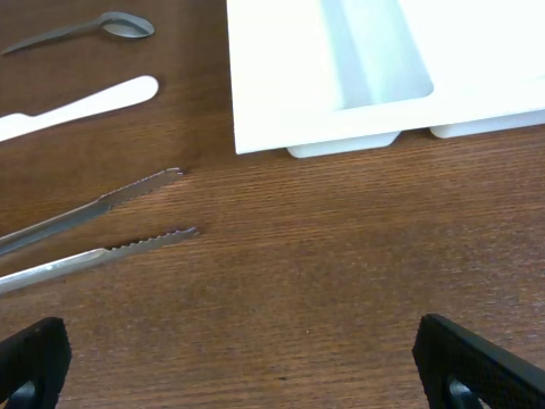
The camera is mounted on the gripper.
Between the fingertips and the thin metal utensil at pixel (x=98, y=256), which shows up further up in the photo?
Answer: the thin metal utensil at pixel (x=98, y=256)
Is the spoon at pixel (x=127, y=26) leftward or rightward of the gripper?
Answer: left
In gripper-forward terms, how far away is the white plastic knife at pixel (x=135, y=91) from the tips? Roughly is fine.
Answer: roughly 0.19 metres
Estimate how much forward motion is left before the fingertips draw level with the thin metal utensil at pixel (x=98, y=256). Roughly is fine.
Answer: roughly 0.10 metres
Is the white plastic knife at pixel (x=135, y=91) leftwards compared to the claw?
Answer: yep
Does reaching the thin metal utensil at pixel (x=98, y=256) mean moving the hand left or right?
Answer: left
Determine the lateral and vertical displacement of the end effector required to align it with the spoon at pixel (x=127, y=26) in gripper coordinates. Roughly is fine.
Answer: left: 0.09 metres, up: 0.07 metres
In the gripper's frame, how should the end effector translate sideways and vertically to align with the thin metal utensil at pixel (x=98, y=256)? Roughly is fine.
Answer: left: 0.08 metres, down: 0.04 metres
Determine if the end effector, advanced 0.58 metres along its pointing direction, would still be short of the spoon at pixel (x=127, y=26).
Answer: nope
